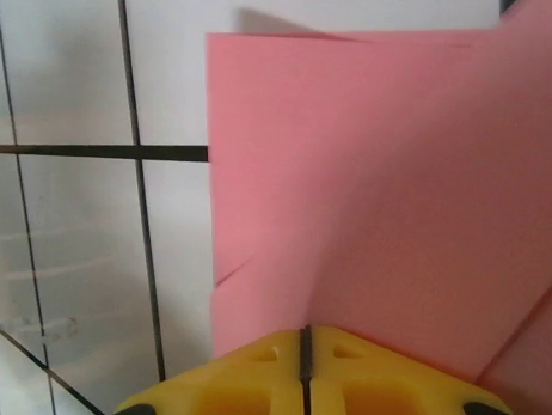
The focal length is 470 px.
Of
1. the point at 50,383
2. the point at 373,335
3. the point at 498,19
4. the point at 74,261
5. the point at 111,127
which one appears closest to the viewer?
the point at 498,19

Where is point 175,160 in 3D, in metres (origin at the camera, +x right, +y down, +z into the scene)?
(-0.025, -0.012, 0.120)

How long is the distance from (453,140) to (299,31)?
1.40 inches

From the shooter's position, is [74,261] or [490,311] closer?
[490,311]

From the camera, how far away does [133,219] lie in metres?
0.14

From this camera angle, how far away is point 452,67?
6.6 cm

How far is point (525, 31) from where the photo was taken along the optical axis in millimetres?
58

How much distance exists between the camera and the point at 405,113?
7.2 centimetres

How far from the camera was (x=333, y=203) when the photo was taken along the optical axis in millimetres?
84

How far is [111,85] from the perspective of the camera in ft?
0.45

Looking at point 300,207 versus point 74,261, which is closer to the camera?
point 300,207

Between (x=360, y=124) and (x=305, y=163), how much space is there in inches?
0.54

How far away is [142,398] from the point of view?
0.07 meters

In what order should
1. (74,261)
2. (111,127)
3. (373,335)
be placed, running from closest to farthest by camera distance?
(373,335) → (111,127) → (74,261)

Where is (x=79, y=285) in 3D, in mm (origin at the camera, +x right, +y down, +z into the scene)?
(-72, 28, 178)

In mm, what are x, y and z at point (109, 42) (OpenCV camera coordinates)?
(-47, -47, 132)

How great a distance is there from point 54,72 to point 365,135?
12.8 centimetres

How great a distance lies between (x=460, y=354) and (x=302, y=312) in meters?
0.03

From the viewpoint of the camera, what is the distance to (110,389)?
0.17m

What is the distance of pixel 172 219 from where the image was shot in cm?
12.6

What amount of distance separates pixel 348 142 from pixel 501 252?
30 mm

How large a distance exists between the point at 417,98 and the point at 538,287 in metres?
0.03
